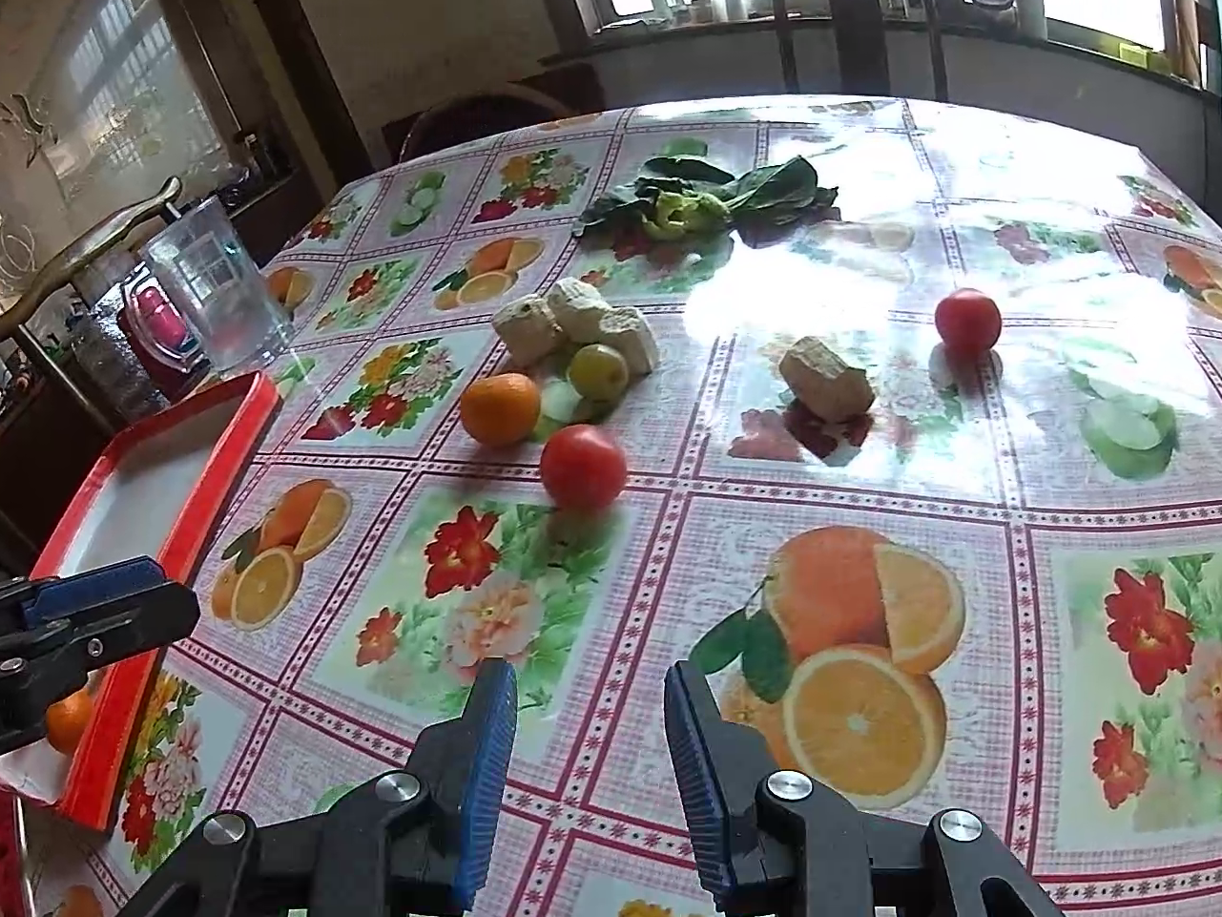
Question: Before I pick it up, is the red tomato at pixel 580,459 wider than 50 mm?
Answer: No.

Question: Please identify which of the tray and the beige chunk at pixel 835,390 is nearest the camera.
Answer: That's the beige chunk.

